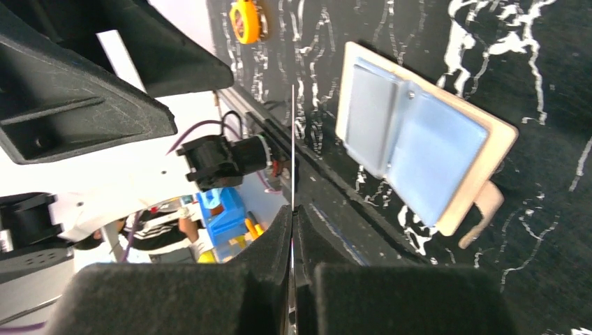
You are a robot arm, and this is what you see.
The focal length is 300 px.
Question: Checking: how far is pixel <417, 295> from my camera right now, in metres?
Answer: It's roughly 0.031 metres from the lens.

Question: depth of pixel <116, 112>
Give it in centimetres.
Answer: Estimated at 14.7 centimetres.

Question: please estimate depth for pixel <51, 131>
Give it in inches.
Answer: 6.2 inches.

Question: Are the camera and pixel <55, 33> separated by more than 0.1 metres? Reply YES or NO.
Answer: YES

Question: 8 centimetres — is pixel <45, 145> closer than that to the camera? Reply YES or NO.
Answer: NO

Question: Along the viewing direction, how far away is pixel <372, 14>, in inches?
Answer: Its depth is about 9.6 inches.

